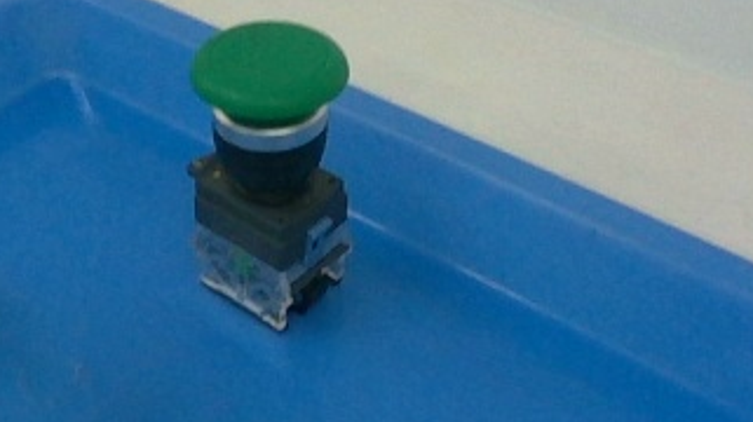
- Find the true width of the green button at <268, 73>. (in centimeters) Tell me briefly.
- Roughly 3.8 cm.
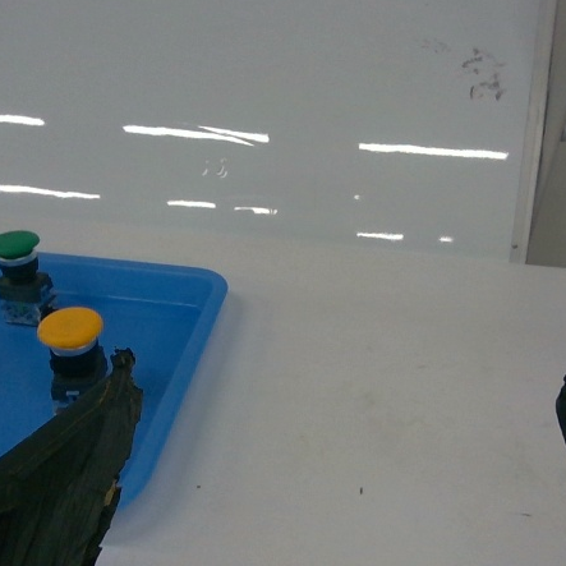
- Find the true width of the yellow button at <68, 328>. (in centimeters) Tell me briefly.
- Roughly 3.8 cm.
